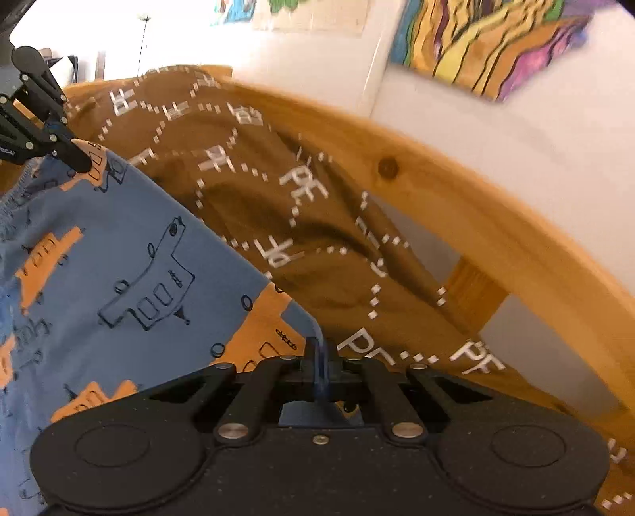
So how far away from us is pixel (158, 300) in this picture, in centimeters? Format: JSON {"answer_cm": 15.9}
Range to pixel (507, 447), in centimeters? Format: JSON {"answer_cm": 4.3}
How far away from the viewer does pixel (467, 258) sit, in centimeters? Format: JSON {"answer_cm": 19.8}
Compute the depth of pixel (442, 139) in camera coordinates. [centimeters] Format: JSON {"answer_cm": 24.3}
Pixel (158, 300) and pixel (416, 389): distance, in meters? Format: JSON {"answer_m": 0.151}
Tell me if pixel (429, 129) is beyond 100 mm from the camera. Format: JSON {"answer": true}
